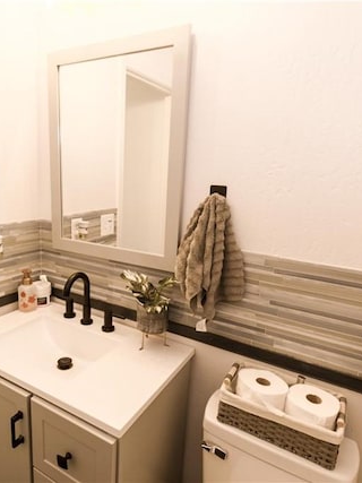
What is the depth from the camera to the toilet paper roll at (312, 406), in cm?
83.6
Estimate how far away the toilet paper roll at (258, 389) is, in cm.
89.2
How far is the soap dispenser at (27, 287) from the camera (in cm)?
138.1
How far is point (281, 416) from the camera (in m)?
0.819
